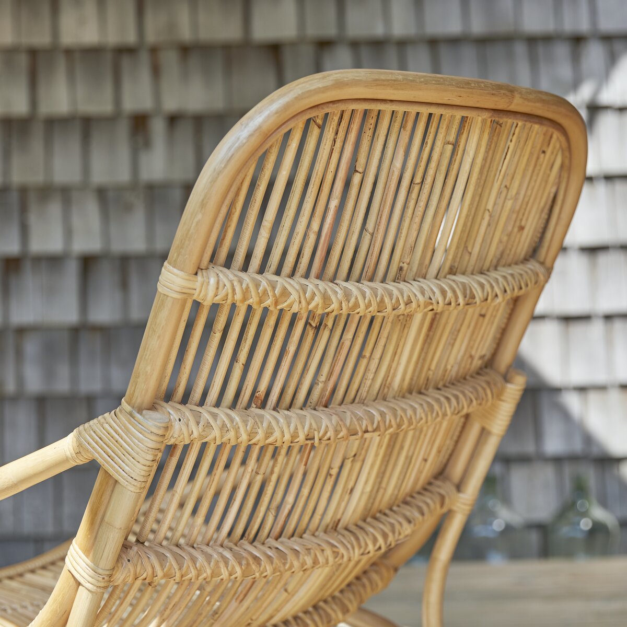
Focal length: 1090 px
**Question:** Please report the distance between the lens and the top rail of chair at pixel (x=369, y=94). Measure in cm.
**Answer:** Approx. 140.5cm.

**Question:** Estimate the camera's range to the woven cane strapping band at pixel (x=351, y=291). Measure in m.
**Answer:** Approx. 1.455m.

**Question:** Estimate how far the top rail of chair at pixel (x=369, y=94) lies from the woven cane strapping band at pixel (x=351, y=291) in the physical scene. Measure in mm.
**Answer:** Approx. 258mm.

